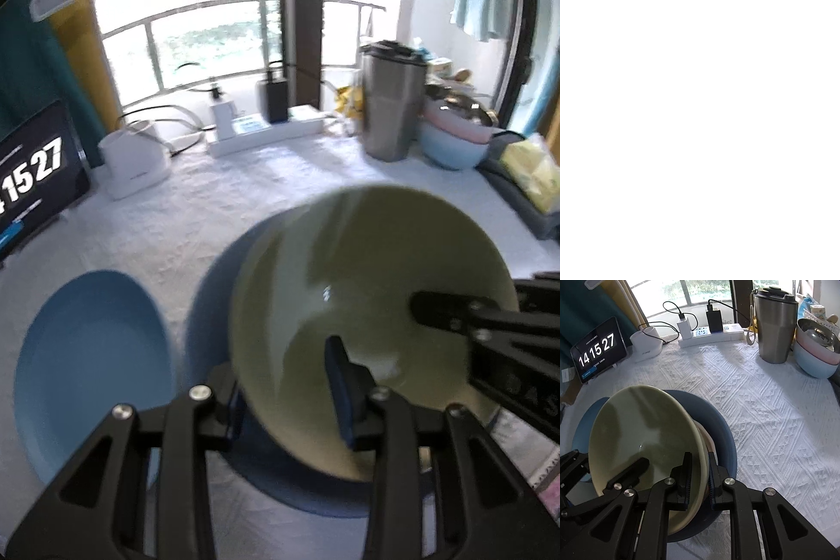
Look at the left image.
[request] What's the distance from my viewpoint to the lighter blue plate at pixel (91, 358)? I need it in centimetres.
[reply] 18.4
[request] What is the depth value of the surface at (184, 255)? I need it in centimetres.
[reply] 24.6
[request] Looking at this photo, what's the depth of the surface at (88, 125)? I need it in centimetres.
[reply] 27.6
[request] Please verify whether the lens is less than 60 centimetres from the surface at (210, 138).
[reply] yes
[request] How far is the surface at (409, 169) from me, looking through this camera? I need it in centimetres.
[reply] 30.9
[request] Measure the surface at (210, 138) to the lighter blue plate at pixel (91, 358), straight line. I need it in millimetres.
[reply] 319
